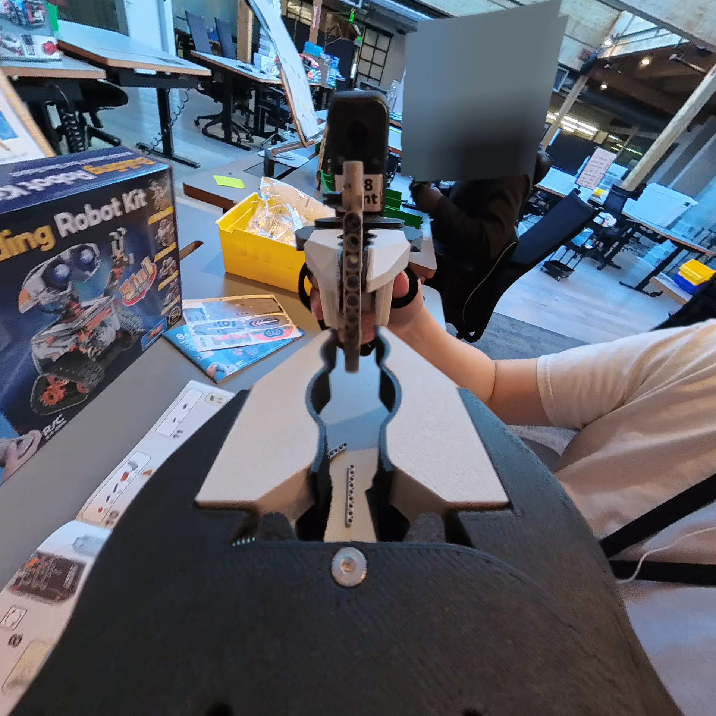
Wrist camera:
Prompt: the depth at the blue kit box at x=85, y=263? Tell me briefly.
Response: Around 276 millimeters.

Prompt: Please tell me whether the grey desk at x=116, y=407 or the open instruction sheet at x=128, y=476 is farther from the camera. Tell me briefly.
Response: the grey desk

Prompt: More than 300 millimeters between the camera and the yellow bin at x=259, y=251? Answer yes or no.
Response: Yes.

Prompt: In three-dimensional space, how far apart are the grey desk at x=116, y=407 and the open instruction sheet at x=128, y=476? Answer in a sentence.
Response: I'd say 98 millimeters.

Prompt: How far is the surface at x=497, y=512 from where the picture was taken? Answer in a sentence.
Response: The camera is 62 millimeters from the surface at x=497, y=512.

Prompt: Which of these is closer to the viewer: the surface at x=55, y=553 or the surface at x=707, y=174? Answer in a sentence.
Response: The surface at x=55, y=553 is closest.

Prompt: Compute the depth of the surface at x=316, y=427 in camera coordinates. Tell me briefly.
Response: Depth: 82 millimeters.

